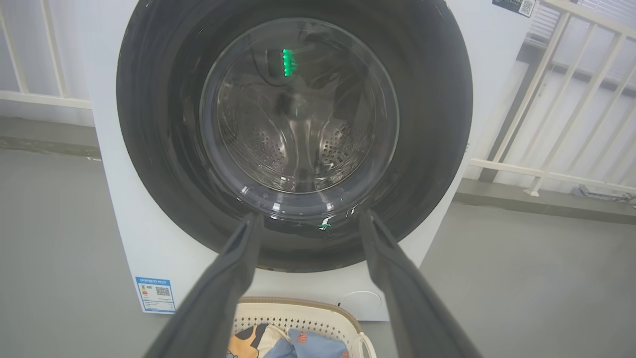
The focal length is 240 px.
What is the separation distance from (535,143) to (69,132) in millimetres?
2193

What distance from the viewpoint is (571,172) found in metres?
1.244

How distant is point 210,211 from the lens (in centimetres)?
37.8

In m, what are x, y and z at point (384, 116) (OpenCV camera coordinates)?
(0.100, -0.082, 0.360)

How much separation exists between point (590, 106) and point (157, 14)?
5.447ft

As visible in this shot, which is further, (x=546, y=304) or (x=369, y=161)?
(x=546, y=304)

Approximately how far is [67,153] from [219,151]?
1.104 m

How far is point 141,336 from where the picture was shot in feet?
1.568

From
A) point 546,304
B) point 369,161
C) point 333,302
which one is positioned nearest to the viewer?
point 369,161

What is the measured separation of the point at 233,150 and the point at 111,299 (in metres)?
0.482

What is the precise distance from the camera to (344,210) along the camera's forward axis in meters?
0.421

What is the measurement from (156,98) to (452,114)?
1.238 ft

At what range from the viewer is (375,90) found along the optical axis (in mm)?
345

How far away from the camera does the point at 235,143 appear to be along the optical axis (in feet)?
1.270

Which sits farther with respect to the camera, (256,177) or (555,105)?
(555,105)

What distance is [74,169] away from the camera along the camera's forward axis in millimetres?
950

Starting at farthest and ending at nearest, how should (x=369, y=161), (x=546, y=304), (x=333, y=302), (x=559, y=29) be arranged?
(x=559, y=29) > (x=546, y=304) > (x=333, y=302) > (x=369, y=161)

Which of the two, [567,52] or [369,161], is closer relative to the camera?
[369,161]

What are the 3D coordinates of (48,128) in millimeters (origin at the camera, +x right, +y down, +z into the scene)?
(-1185, -198, 1029)

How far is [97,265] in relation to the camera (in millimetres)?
601

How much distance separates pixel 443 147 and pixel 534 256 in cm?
96.3

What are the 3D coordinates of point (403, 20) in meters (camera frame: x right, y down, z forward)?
(0.098, -0.172, 0.273)

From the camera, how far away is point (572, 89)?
1.055 meters
